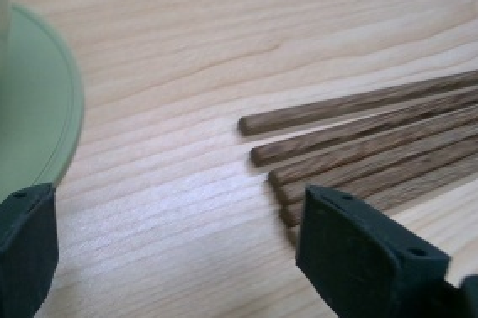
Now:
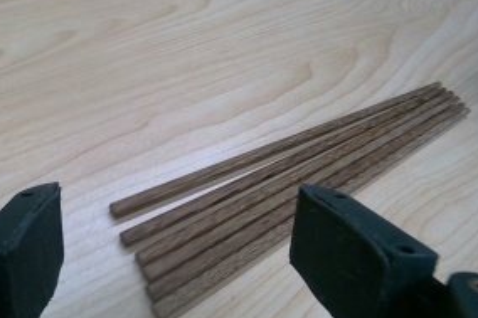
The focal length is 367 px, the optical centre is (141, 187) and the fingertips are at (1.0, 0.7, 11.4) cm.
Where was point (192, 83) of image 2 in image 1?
[330, 11]
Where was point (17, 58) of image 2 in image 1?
out of view
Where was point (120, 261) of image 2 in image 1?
[250, 179]
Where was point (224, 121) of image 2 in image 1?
[369, 54]
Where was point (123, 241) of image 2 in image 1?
[255, 158]
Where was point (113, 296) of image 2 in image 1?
[241, 214]
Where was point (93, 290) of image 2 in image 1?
[218, 204]
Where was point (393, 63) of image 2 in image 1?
out of view
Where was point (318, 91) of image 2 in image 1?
out of view
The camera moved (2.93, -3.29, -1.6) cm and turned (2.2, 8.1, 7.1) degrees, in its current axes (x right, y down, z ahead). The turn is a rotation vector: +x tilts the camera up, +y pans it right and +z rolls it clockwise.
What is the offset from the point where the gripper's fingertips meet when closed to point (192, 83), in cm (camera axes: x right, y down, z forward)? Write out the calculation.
Same point in image 1: (330, 11)
Lens distortion: small
With the camera's turn undone = (330, 11) rotated by (-2.2, -8.1, -7.1) degrees = (246, 20)
Disparity in y = 20 - 83 = -63 px
Pixels from centre = 20 - 187 = -167 px
Depth = (focal length * move down - pixels from centre * move ahead) / disparity = (367 * (-3.29) - (-167) * (-1.6)) / (-63) = (-1207.43 - 267.2) / (-63) = -1474.63 / (-63) = 23.4 cm
Right of the camera = (x - centre x) * depth / focal length = (192 - 141) * 23.4 / 367 = 3.3 cm
Down from the camera = (y - centre y) * depth / focal length = (83 - 187) * 23.4 / 367 = -6.6 cm
From the fingertips = (right, down, depth) - fingertips = (3.3, -6.6, 23.4) - (1.0, 0.7, 11.4) = (2.3, -7.3, 12.0) cm
Between the fingers? no
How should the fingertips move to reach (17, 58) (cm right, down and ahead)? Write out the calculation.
Same point in image 1: out of view, so can't triangulate
Estimated depth ~ 22.3 cm
Right of the camera = (x - centre x) * depth / focal length = (17 - 141) * 22.3 / 367 = -7.5 cm
Down from the camera = (y - centre y) * depth / focal length = (58 - 187) * 22.3 / 367 = -7.8 cm
From the fingertips = (right, down, depth) - fingertips = (-7.5, -7.8, 22.3) - (1.0, 0.7, 11.4) = (-8.5, -8.5, 10.9) cm
Between the fingers? no
